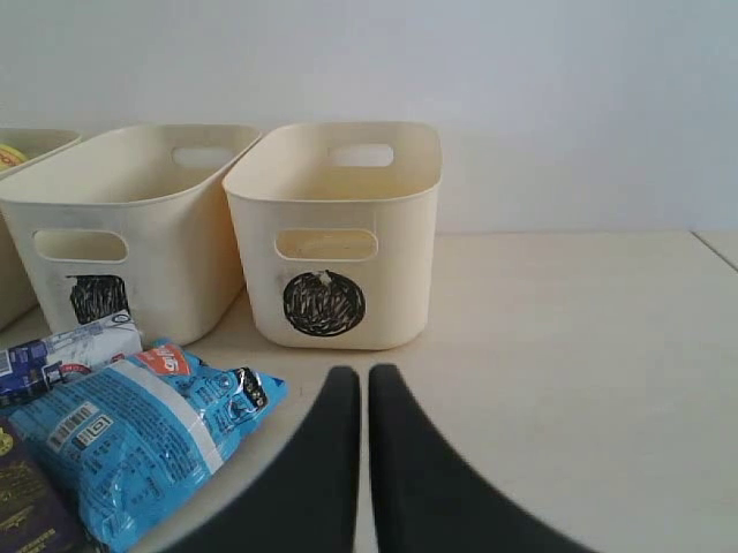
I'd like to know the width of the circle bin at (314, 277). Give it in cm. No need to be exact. About 16 cm
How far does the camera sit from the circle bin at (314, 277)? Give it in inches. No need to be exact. About 18 in
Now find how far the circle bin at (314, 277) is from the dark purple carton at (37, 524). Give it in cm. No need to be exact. About 23 cm
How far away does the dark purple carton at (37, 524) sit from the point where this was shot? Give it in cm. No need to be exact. About 30 cm
